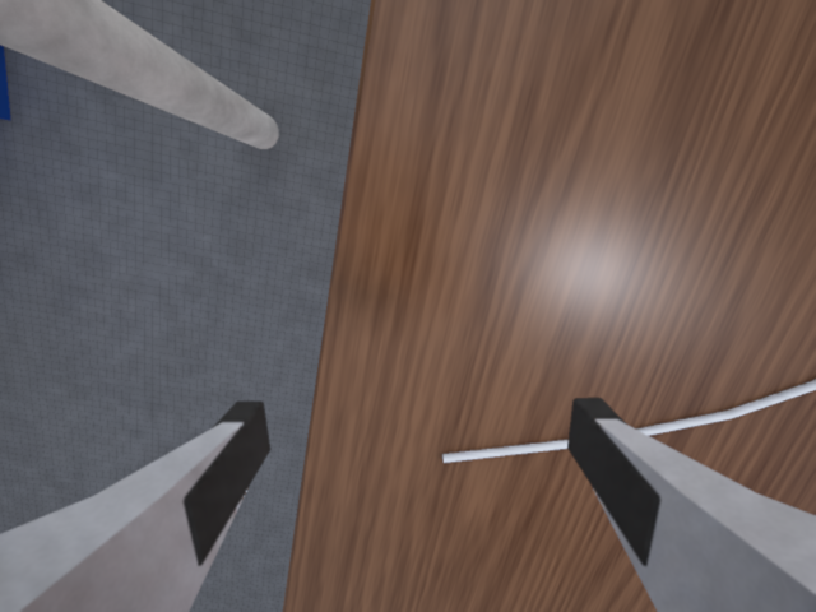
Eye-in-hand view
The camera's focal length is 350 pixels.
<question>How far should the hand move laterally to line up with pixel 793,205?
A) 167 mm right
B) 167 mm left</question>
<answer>A</answer>
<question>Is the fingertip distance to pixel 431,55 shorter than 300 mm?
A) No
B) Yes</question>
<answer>B</answer>
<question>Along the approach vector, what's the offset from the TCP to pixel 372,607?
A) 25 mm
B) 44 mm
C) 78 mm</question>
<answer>C</answer>
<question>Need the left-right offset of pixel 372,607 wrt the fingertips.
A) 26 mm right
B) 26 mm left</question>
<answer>B</answer>
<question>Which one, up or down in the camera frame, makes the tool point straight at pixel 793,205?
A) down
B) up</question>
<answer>B</answer>
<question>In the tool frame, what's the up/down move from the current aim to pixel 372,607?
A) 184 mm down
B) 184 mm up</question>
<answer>A</answer>
